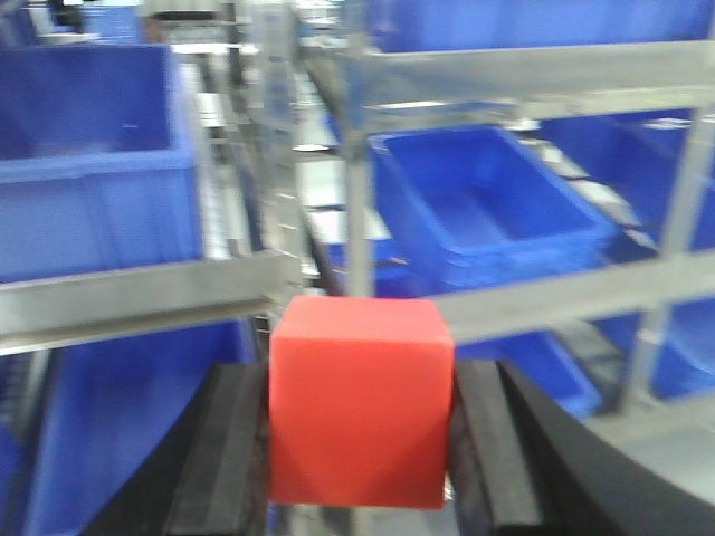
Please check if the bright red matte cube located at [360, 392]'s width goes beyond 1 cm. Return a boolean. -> true
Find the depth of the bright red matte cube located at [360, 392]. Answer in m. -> 0.099
